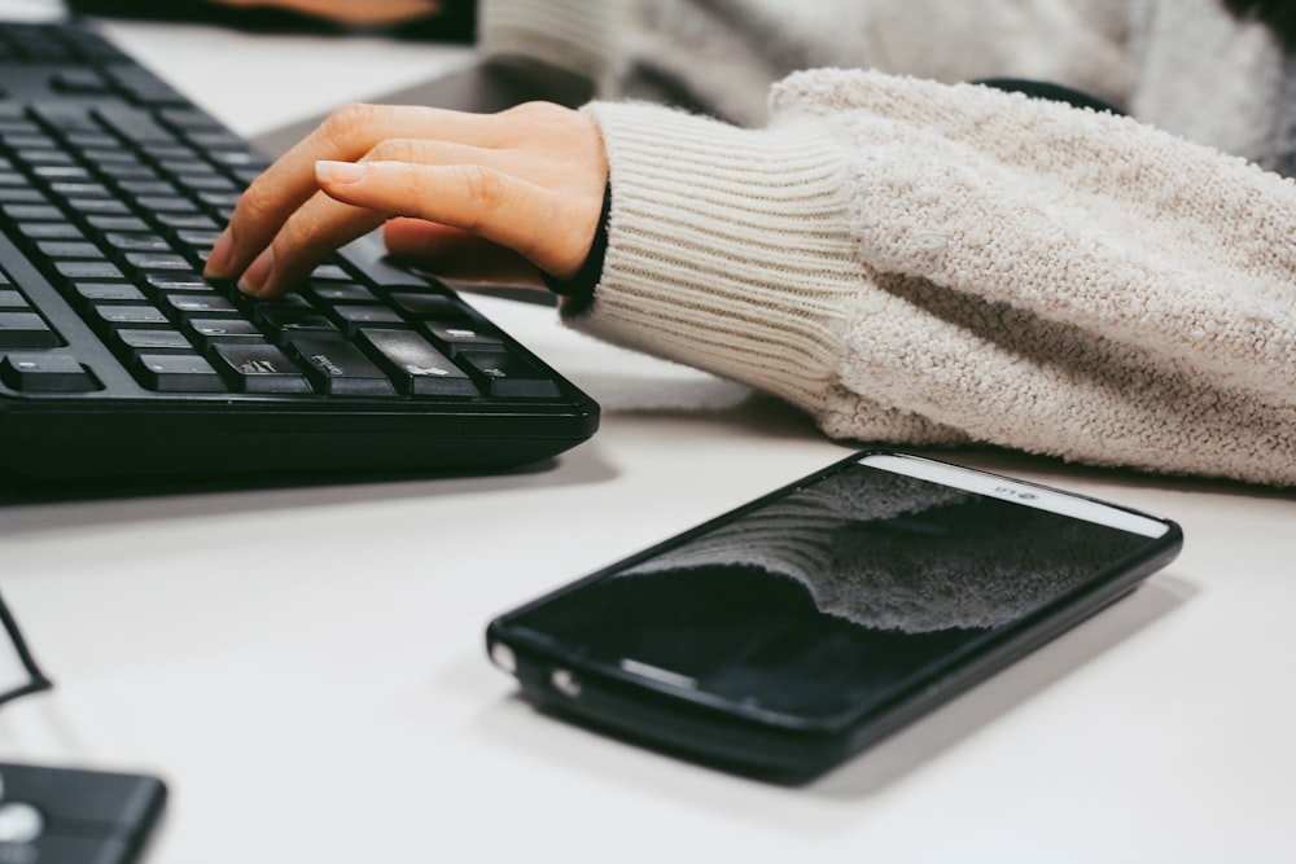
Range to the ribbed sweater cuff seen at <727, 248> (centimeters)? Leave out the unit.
52.4
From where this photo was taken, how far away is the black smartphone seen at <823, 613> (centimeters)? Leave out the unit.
40.6
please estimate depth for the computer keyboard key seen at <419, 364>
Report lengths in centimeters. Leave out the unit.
48.4
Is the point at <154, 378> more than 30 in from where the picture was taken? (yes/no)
no
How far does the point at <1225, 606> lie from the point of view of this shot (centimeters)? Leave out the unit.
45.2
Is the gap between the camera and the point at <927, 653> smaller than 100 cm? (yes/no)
yes
